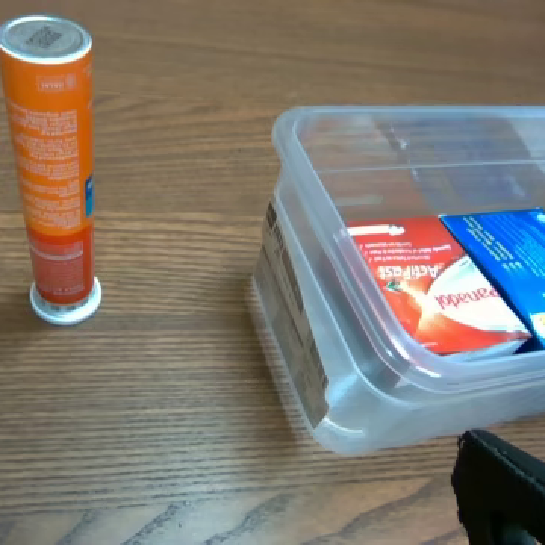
Swinging the camera right or left would put the orange-banded bottle at pixel (43, 43) farther from the centre of view. Which is it?
right
If this photo were cropped to just its right half, would most of the orange-banded bottle at pixel (43, 43) survive the crop?
no
With 12 o'clock as straight ahead, which is closer to the direction of the container at pixel (379, 164) for a viewer at the camera looking where it looks: 3 o'clock or 9 o'clock?
3 o'clock
